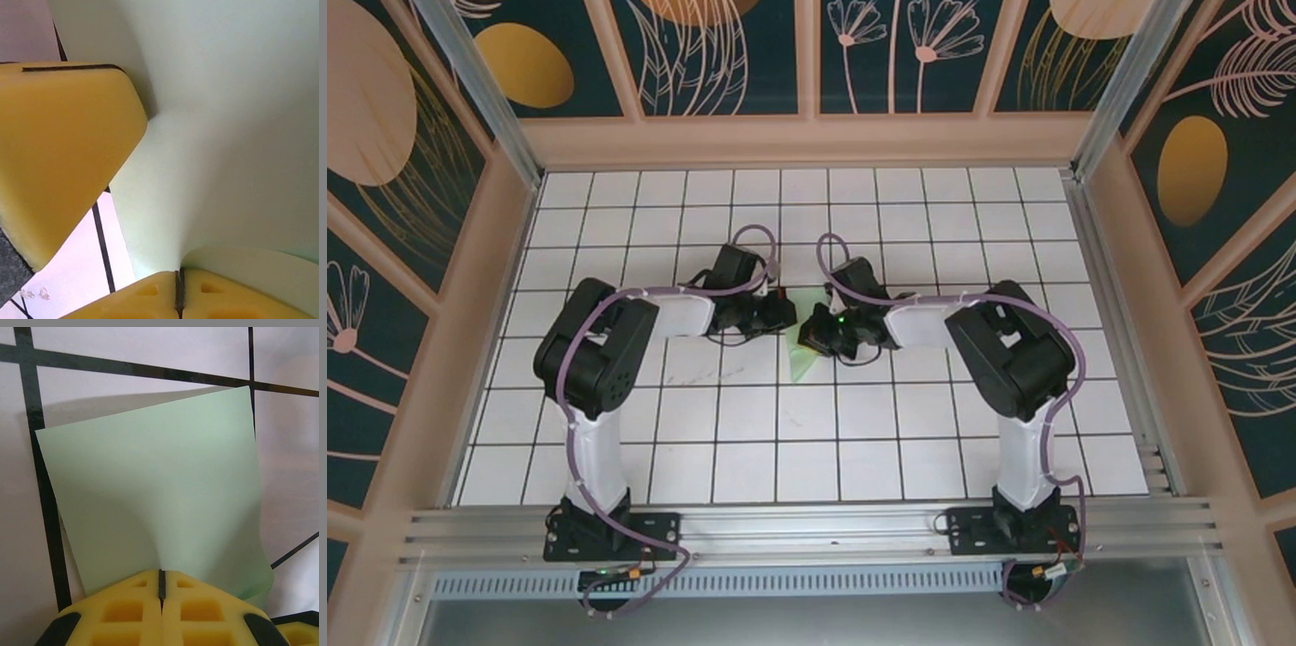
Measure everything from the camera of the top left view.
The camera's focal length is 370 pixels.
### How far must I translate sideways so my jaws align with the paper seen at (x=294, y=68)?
1.7 cm right

